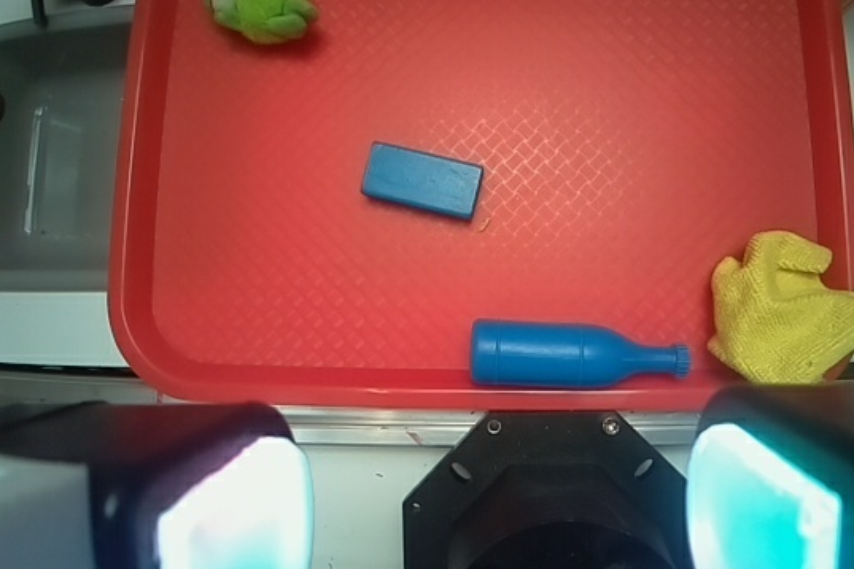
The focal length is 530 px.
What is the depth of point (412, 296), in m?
0.32
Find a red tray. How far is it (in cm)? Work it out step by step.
Pixel: (632, 50)
Edges: (120, 145), (853, 145)
Apparent span = 853 - 120 = 733 px
Actual span: about 45.2 cm
Distance from the camera = focal length * actual span / apparent span = 530 * 45.2 / 733 = 32.7 cm
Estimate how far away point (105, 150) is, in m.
0.35
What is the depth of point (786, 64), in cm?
33.1
